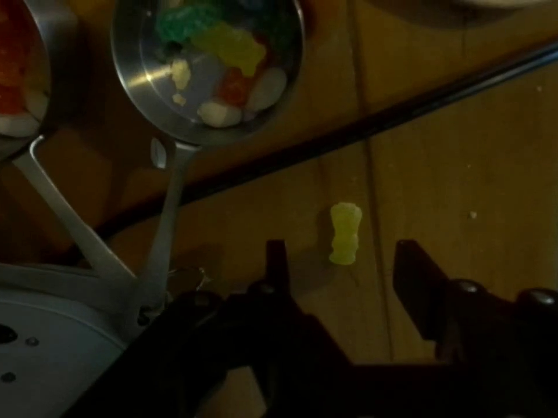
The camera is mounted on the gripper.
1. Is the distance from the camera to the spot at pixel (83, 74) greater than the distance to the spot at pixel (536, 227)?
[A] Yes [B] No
[B]
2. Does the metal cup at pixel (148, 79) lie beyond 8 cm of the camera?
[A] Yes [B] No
[A]
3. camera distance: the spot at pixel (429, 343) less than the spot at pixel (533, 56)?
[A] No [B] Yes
[A]
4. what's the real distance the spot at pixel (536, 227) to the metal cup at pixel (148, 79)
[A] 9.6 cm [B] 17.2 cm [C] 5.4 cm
[B]
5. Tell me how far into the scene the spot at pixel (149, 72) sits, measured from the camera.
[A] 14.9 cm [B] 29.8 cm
[A]
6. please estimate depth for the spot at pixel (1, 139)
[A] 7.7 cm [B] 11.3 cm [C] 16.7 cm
[C]
